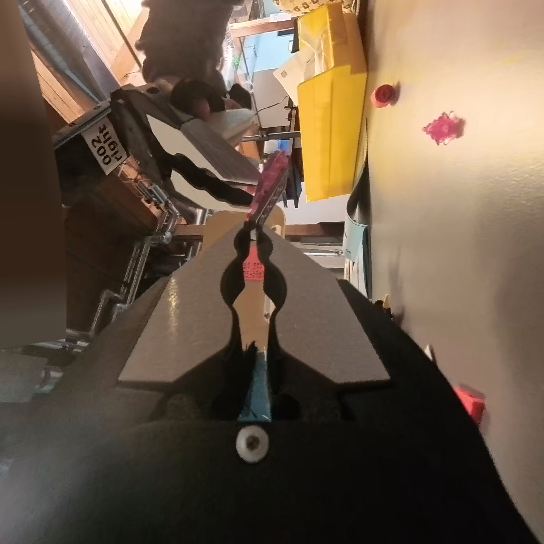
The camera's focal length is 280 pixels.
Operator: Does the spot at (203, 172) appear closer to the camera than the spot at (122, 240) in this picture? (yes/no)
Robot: Yes
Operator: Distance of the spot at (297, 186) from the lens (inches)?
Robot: 106.3
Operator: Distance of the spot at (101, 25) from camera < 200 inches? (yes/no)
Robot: Yes
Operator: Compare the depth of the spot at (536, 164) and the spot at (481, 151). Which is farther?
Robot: spot at (481, 151)
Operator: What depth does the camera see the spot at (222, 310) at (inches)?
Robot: 3.3
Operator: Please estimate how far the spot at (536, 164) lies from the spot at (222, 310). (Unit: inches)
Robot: 3.6
